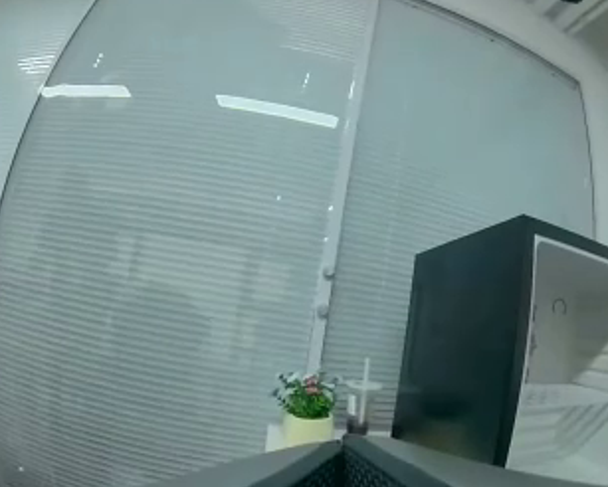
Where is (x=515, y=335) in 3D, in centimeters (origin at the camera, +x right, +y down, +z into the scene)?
(25.2, 10.5, 29.0)

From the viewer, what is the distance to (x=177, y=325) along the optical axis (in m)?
0.747

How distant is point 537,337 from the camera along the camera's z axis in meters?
0.498

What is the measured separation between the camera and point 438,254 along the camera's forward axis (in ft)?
1.774

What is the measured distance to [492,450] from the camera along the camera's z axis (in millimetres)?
266

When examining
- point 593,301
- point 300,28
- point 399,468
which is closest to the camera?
point 399,468

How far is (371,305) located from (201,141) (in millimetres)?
666

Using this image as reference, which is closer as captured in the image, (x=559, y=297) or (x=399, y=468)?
(x=399, y=468)

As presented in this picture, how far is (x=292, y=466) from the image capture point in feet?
0.257

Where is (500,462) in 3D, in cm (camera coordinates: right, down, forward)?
(23.4, 26.4, 25.5)

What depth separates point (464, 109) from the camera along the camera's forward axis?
0.939m

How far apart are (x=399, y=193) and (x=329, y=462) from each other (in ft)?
2.773

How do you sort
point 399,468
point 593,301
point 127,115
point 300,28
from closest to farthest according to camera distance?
1. point 399,468
2. point 593,301
3. point 127,115
4. point 300,28

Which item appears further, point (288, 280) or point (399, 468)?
point (288, 280)

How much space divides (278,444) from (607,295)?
0.801 metres

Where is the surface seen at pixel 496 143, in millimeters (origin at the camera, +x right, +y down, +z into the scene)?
(667, -379, 924)

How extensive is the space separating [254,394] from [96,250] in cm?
58.7

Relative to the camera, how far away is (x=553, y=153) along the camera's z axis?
94.6 cm

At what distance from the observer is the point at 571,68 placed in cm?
105.1

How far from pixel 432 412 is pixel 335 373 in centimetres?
34.5

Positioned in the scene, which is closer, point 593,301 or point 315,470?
point 315,470

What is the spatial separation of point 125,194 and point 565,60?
1.941 meters

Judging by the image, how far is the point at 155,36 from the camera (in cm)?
90.9
